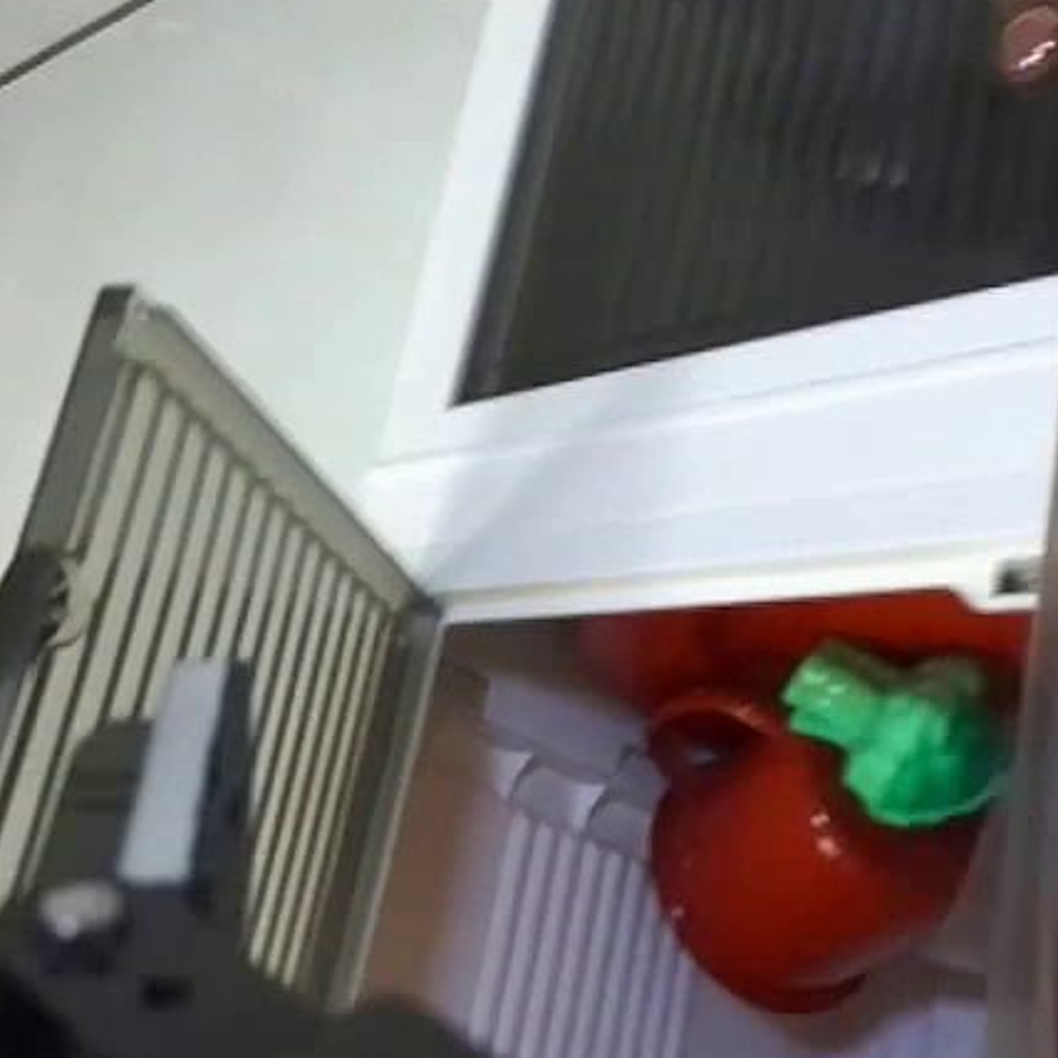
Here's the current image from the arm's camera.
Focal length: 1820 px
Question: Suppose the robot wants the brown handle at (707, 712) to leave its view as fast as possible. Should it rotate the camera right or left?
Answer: left

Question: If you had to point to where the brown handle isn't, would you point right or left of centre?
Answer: left

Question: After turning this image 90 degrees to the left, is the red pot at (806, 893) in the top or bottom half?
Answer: top

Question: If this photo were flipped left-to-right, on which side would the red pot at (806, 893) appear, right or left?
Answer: left

